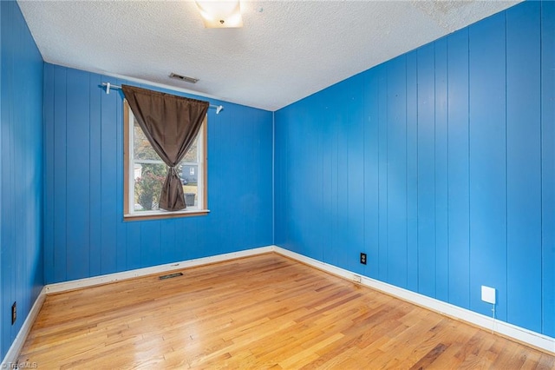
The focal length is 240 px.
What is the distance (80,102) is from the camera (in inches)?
112

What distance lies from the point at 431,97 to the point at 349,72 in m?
1.02

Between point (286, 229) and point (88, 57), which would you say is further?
point (286, 229)

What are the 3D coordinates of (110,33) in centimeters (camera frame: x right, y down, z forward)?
(-151, -137, 219)

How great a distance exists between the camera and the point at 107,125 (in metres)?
3.00

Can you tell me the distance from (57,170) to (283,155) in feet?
10.0

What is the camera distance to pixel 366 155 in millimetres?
2938

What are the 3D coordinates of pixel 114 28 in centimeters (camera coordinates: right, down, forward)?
(-143, -137, 211)

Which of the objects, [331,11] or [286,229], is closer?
[331,11]

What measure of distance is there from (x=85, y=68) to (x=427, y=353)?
434cm

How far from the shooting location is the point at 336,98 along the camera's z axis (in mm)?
3295

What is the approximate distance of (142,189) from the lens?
3285mm

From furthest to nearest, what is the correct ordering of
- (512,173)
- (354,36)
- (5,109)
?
1. (354,36)
2. (512,173)
3. (5,109)

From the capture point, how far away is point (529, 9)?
71.2 inches

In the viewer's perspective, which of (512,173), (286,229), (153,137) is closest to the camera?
(512,173)

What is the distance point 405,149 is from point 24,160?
348 cm

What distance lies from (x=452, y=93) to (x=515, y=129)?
23.2 inches

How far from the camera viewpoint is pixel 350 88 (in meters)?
3.11

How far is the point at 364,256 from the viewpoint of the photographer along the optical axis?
2945mm

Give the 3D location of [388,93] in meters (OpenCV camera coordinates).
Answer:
(1.24, -1.02, 2.70)

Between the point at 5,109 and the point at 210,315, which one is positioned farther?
the point at 210,315

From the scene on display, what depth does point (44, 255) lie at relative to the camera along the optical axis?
266cm

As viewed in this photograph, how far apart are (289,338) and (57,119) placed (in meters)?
3.34
